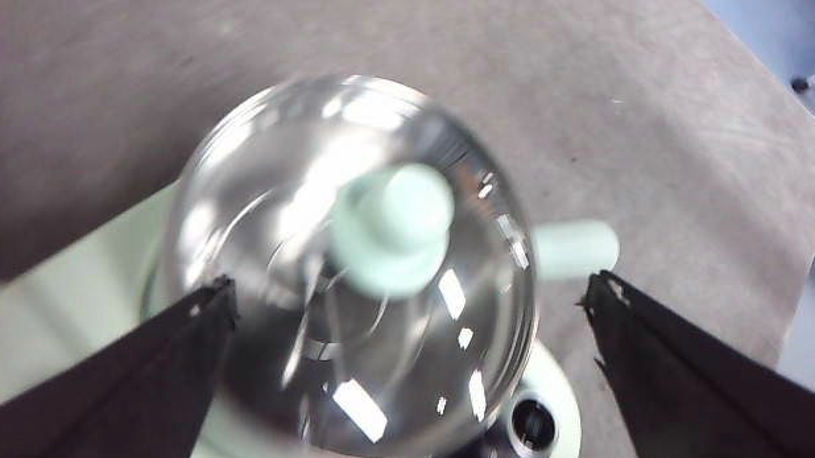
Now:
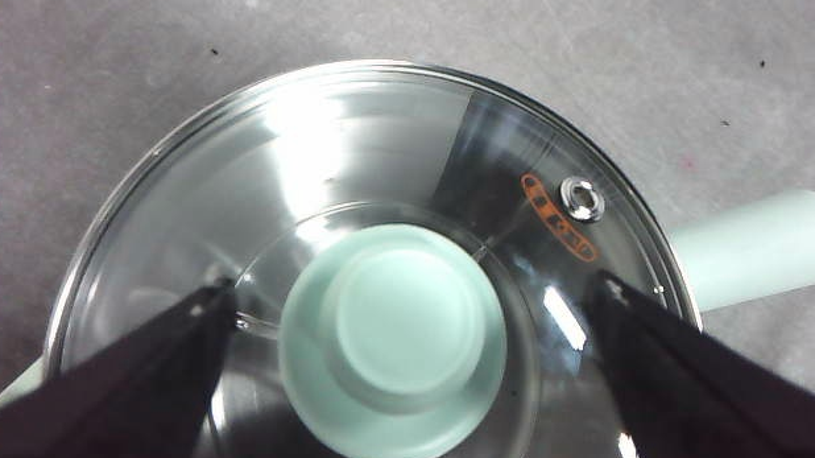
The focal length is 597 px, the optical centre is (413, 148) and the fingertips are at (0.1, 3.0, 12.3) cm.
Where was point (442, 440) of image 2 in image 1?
[417, 279]
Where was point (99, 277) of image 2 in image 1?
[214, 171]
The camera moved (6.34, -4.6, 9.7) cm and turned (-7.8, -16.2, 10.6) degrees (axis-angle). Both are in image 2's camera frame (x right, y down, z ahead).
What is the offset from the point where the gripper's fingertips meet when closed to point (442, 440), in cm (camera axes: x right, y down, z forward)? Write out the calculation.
In image 1: (417, 279)
Lens distortion: small
With the camera's turn undone = (417, 279) rotated by (7.8, 16.2, -10.6) degrees = (606, 181)
Shift in y = 181 - 440 = -259 px
Pixels from centre = 181 - 148 = 33 px
Depth = (focal length × move down - pixels from centre × move ahead) / shift = (597 × (-4.6) - 33 × 9.7) / (-259) = (-2746.2 - 320.1) / (-259) = -3066.3 / (-259) = 11.8 cm
Right of the camera = (x - centre x) × depth / focal length = (442 - 413) × 11.8 / 597 = 0.6 cm
Down from the camera = (y - centre y) × depth / focal length = (440 - 148) × 11.8 / 597 = 5.8 cm
Offset = (right, down, depth) - fingertips = (0.6, 5.8, 11.8) - (0.1, 3.0, 12.3) = (0.5, 2.8, -0.5) cm
Between the fingers? no
